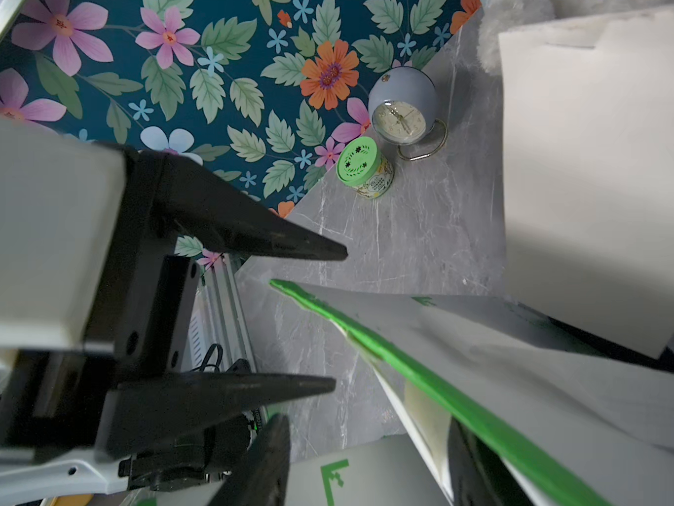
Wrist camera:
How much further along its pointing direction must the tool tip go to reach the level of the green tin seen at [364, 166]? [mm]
376 mm
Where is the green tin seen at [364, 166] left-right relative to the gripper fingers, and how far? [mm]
right 4 mm
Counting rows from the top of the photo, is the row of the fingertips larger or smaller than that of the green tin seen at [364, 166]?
larger
